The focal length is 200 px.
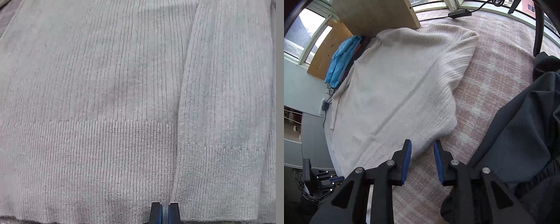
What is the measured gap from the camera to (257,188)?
13.8cm

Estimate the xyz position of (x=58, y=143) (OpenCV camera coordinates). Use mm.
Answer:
(-74, 25, 168)

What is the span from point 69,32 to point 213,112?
0.186 metres

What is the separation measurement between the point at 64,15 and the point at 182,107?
7.79 inches

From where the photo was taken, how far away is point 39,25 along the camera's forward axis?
222mm

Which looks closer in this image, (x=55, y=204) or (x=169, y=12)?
(x=55, y=204)

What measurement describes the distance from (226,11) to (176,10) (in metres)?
0.063

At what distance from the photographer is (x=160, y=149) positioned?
0.160 meters

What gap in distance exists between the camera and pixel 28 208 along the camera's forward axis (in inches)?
5.78

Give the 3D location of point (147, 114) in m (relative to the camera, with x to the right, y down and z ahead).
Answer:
(0.008, 0.003, 0.170)

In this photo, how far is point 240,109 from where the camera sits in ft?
0.515

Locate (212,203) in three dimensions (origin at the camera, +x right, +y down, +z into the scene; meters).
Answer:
(0.061, 0.074, 0.138)

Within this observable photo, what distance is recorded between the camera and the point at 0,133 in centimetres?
17.2

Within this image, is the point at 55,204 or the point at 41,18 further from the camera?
the point at 41,18

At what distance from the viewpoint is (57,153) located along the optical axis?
0.541ft

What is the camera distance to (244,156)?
5.82 inches

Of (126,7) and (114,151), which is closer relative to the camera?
(114,151)

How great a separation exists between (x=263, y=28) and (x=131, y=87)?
17.8 centimetres

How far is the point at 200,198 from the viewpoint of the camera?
0.460 feet

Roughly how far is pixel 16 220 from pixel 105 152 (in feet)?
0.392

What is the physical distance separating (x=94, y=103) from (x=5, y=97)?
112mm
